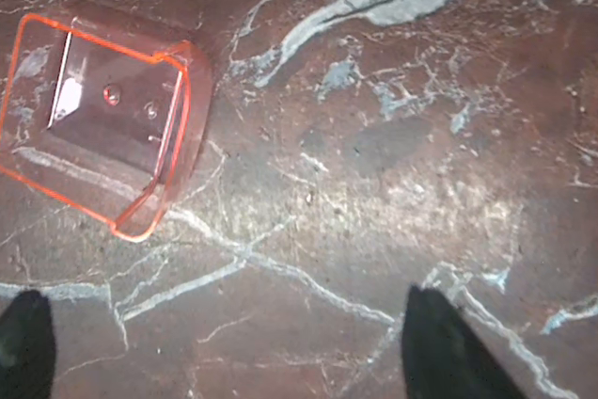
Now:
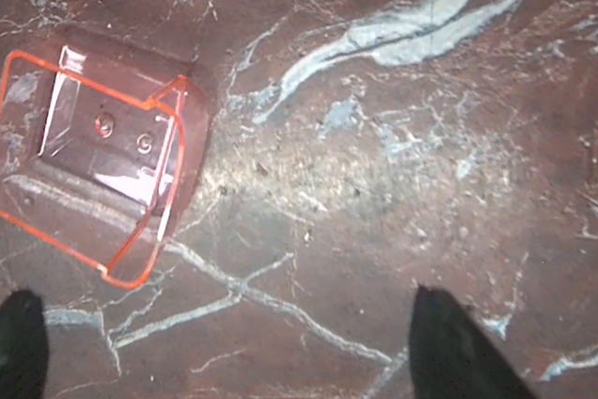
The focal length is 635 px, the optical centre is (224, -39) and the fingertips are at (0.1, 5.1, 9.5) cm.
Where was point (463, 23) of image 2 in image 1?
out of view
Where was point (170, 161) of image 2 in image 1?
[175, 127]
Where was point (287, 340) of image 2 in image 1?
[291, 304]
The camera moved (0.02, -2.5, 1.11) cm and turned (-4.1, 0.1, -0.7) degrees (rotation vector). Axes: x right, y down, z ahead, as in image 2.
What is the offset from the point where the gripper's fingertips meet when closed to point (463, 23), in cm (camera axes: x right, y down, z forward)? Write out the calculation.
Same point in image 1: out of view, so can't triangulate
Depth by eye ≈ 18.9 cm
Right of the camera = (x − centre x) × depth ÷ focal length = (463 − 224) × 18.9 ÷ 635 = 7.1 cm
Down from the camera = (y − centre y) × depth ÷ focal length = (23 − (-39)) × 18.9 ÷ 635 = 1.8 cm
Offset = (right, down, depth) − fingertips = (7.1, 1.8, 18.9) − (0.1, 5.1, 9.5) = (7.0, -3.3, 9.4) cm
Between the fingers? no
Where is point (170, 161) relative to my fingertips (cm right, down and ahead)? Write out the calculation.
Same point in image 1: (175, 127)
Lens distortion: small
With the camera's turn undone = (175, 127) rotated by (4.1, -0.1, 0.7) degrees = (173, 79)
Parallax in y = 79 − 161 = -82 px
Pixels from centre = 79 − (-39) = 118 px
Depth = (focal length × move down − pixels from centre × move ahead) ÷ parallax = (635 × (-2.5) − 118 × 1.11) ÷ (-82) = (-1587.5 − 130.98) ÷ (-82) = -1718.48 ÷ (-82) = 21.0 cm
Right of the camera ≈ -1.8 cm
Down from the camera ≈ 6.2 cm
Offset = (right, down, depth) − fingertips = (-1.8, 6.2, 21.0) − (0.1, 5.1, 9.5) = (-1.9, 1.1, 11.5) cm
Between the fingers? no
